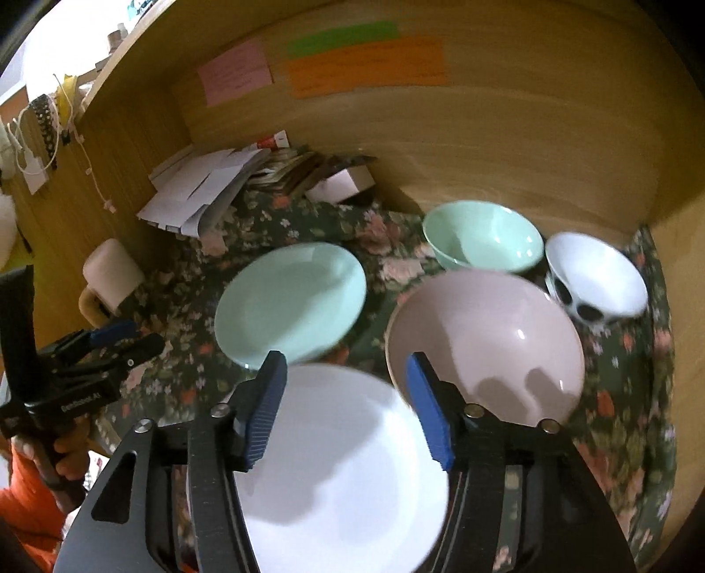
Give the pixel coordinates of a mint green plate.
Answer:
(291, 304)

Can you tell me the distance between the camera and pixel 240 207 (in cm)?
31.5

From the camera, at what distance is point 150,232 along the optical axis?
14.84 inches

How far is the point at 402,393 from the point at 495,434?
10.5 cm

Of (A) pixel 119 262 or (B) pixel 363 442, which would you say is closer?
(B) pixel 363 442

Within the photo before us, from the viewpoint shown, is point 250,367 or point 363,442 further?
point 250,367

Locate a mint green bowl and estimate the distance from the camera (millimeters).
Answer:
(485, 236), 323 millimeters

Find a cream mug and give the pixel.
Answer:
(110, 273)

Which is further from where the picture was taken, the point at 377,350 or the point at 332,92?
the point at 332,92

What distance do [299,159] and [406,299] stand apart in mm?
249

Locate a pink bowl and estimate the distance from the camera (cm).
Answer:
(485, 344), 21.8 cm

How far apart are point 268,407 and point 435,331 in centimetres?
17.5

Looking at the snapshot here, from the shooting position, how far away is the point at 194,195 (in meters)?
0.294

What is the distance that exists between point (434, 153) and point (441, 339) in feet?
0.769

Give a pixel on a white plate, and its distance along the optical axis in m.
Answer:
(344, 463), 0.179 m

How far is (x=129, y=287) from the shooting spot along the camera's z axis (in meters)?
0.305

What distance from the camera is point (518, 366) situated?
195 millimetres

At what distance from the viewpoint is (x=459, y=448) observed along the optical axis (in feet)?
0.198

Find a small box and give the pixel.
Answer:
(344,183)

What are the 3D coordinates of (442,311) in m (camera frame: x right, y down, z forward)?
(0.085, 0.017, 0.228)

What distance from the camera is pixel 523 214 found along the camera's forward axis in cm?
30.4

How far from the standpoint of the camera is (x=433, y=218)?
31.9 centimetres

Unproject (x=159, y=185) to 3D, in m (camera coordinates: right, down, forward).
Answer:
(-0.331, -0.190, 0.374)
